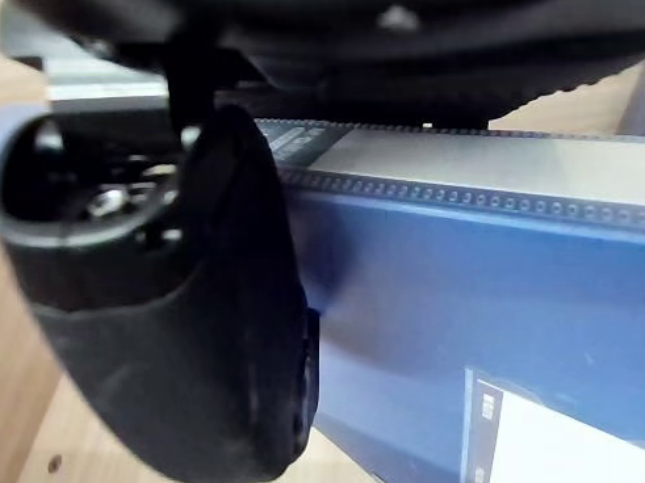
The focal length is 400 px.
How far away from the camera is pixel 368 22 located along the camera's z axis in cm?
4.7

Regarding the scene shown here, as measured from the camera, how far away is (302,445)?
0.084 meters

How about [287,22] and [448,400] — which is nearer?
[287,22]

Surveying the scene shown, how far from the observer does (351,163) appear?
7.7 cm

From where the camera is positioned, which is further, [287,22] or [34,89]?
[34,89]

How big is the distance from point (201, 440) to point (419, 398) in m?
0.067

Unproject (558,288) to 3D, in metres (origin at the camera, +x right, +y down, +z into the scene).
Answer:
(0.039, 0.008, 0.064)

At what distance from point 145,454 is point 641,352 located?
0.284 feet

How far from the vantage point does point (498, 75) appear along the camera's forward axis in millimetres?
58

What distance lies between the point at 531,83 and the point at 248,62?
4.4cm

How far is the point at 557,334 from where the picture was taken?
7.1 centimetres

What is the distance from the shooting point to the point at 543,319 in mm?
70

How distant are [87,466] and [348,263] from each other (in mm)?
369

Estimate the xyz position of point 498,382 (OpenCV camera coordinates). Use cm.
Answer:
(3.9, 3.1, 8.9)

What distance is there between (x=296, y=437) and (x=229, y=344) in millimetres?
35

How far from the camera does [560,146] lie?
0.236 feet

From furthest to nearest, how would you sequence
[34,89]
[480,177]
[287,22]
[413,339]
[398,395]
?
[34,89] > [398,395] > [413,339] > [480,177] > [287,22]

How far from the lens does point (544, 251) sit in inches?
2.36

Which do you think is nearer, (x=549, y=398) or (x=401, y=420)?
(x=549, y=398)

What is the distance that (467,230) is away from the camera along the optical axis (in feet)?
0.209

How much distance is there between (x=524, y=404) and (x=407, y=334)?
0.031 metres

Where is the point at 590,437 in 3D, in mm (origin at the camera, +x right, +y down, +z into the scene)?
(61, 45, 91)

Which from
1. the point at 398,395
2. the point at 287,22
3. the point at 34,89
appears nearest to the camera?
the point at 287,22
